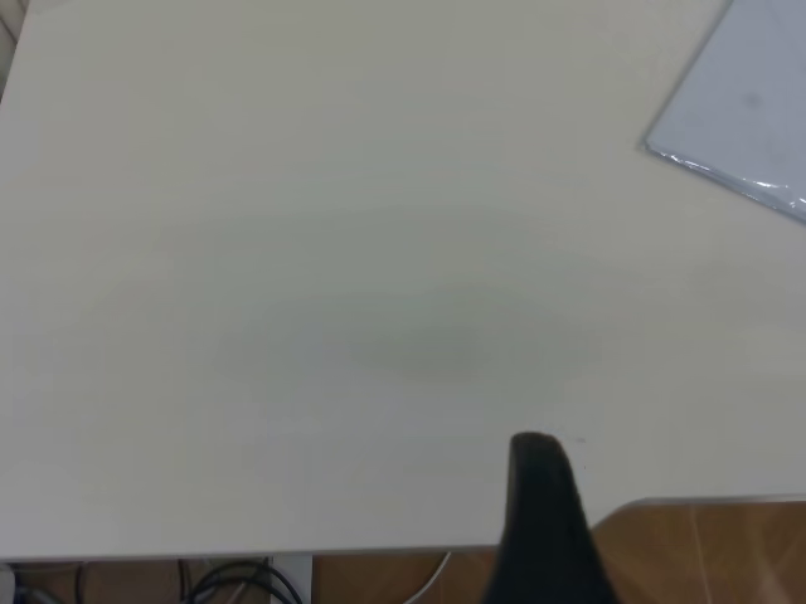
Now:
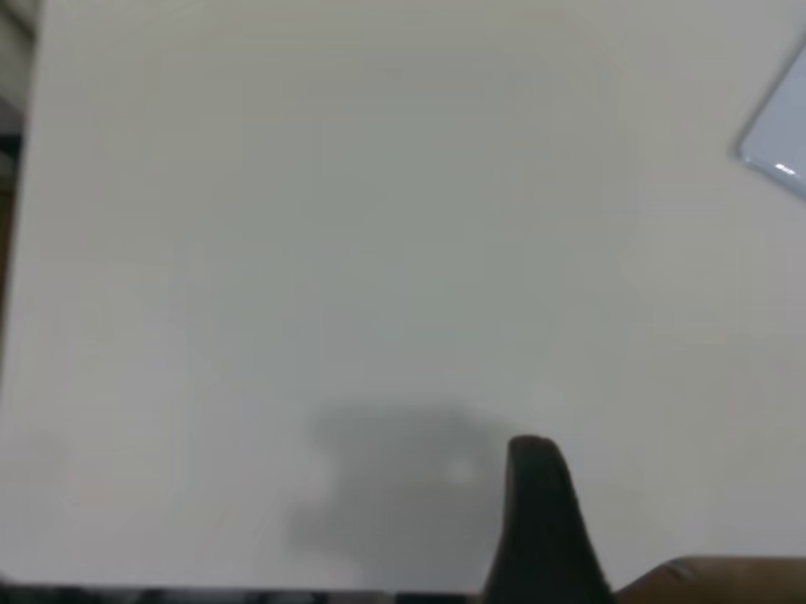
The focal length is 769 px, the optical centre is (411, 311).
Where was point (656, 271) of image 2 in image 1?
[580, 238]
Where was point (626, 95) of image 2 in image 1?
[539, 101]
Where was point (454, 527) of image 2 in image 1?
[395, 481]
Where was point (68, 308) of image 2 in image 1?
[0, 287]
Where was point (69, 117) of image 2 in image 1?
[23, 126]
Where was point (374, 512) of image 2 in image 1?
[310, 470]
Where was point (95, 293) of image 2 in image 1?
[29, 273]
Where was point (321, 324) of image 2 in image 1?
[259, 293]
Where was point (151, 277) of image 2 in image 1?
[89, 257]
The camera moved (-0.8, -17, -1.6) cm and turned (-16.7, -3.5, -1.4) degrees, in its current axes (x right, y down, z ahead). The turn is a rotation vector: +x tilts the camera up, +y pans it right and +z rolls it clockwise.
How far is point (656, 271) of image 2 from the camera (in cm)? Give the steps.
Same point in image 1: (580, 238)
Lens distortion: small
Without the rotation = (580, 238) rotated by (16.7, 3.5, 1.4) degrees = (650, 0)
Shift in y = 0 - 271 = -271 px
Pixels from centre = 0 - 311 = -311 px
Depth = (focal length * move down - pixels from centre * move ahead) / shift = (769 * (-17) - (-311) * (-1.6)) / (-271) = (-13073 - 497.6) / (-271) = -13570.6 / (-271) = 50.1 cm
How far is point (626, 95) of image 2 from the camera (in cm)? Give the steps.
Same point in image 1: (539, 101)
Lens distortion: small
Without the rotation = (539, 101) rotated by (16.7, 3.5, 1.4) degrees = (618, -170)
Shift in y = -170 - 95 = -265 px
Pixels from centre = -170 - 311 = -481 px
Depth = (focal length * move down - pixels from centre * move ahead) / shift = (769 * (-17) - (-481) * (-1.6)) / (-265) = (-13073 - 769.6) / (-265) = -13842.6 / (-265) = 52.2 cm
